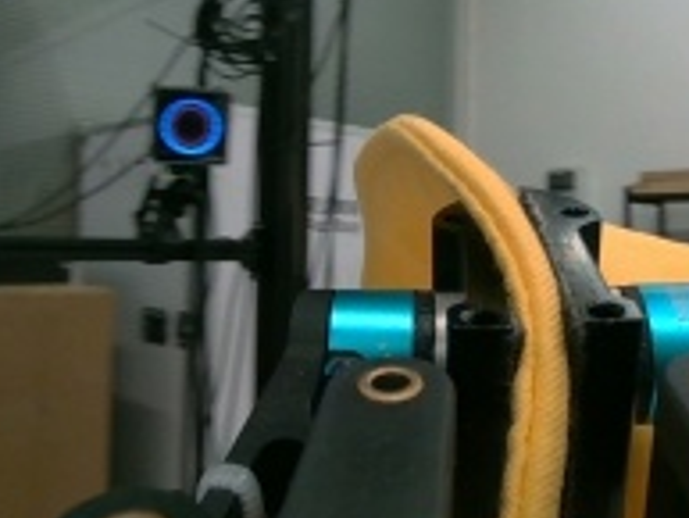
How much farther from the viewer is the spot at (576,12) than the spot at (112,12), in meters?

0.64 m

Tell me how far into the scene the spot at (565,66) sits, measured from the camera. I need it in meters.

3.74 m

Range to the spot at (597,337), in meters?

0.08 m

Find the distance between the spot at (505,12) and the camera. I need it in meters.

4.00 m

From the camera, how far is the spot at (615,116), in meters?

3.54 m

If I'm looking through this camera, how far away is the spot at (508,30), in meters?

3.99 m

